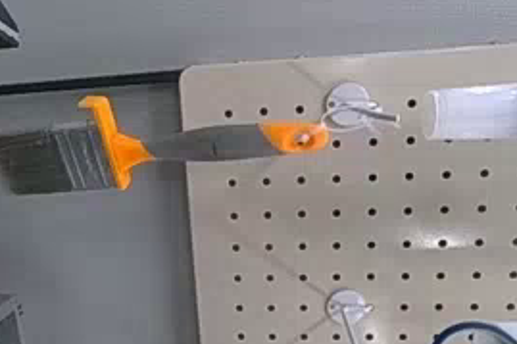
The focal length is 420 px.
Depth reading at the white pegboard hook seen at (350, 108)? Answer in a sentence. The white pegboard hook seen at (350, 108) sits 327 millimetres from the camera.
